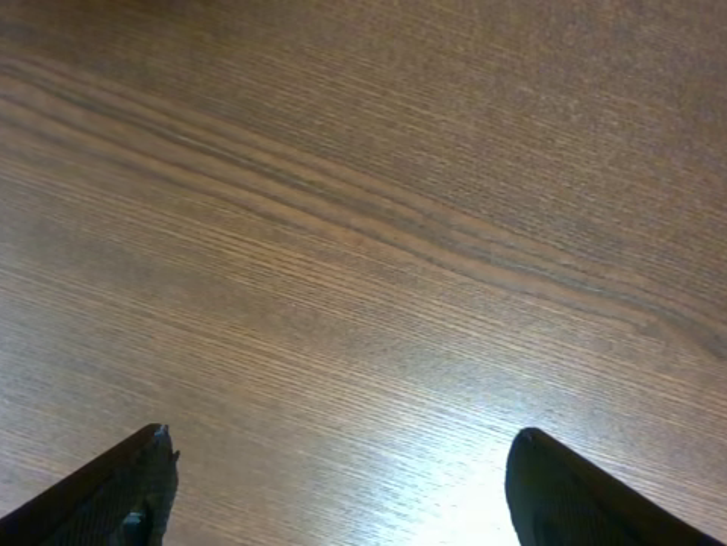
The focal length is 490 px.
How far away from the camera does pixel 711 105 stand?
247mm

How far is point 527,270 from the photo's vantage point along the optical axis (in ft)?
0.83

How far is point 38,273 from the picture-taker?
0.802 feet

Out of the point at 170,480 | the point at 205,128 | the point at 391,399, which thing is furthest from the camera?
the point at 391,399

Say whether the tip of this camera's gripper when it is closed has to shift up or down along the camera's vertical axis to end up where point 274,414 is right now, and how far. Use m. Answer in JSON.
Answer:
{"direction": "down", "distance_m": 0.041}

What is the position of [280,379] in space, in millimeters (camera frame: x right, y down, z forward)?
(-44, 56, 256)

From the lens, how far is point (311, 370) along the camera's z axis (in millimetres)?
256

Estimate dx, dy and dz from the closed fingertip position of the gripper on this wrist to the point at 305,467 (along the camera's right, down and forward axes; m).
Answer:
(-0.027, 0.070, 0.168)

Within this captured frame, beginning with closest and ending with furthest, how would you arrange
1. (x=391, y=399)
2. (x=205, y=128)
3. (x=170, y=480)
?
(x=170, y=480), (x=205, y=128), (x=391, y=399)

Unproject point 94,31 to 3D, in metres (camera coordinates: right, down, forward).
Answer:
(-0.131, -0.117, 0.231)

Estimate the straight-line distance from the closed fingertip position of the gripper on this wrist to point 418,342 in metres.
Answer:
0.17

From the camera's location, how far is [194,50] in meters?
0.23

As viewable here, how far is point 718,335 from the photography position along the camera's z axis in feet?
0.86

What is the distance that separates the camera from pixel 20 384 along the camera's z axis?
0.826 ft

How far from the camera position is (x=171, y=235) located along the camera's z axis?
0.24 m

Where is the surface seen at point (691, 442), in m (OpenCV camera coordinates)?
(0.175, 0.090, 0.269)

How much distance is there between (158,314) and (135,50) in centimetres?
13.1

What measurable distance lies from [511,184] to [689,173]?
0.293 ft

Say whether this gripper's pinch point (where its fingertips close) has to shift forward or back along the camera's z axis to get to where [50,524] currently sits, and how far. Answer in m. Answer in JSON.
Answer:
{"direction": "back", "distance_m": 0.038}

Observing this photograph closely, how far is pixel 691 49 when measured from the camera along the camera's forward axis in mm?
243

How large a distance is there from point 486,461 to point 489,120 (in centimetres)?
17.7

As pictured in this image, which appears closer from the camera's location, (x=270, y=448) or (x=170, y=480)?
(x=170, y=480)

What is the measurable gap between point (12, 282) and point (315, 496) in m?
0.20

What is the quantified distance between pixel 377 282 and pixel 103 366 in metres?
0.15

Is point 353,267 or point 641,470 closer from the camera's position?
point 353,267

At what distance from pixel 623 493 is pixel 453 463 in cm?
21.1
